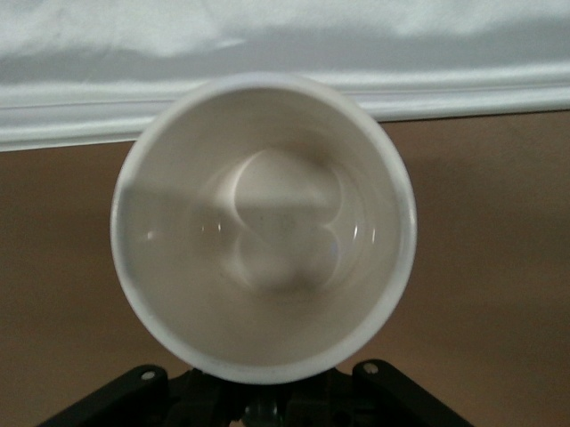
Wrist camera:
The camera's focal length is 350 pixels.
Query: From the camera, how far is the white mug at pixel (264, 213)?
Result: about 17.7 cm
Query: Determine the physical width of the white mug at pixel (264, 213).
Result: about 8.9 cm
